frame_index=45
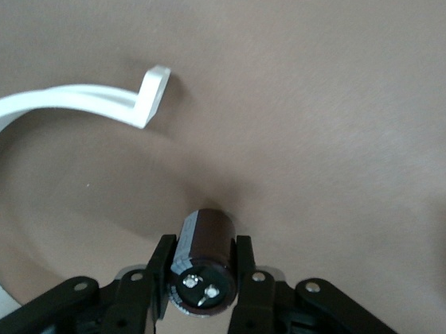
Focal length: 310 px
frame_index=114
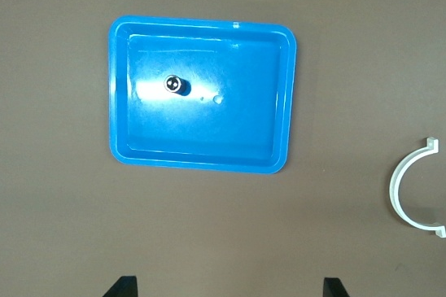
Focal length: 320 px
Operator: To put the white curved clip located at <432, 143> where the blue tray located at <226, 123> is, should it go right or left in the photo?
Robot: left
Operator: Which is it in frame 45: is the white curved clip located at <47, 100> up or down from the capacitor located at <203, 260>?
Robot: up
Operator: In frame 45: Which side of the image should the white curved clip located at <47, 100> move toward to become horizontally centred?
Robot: right
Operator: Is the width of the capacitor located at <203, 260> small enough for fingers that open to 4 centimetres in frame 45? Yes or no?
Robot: yes
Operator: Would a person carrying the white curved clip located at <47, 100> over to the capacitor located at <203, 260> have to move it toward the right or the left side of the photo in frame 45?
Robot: right
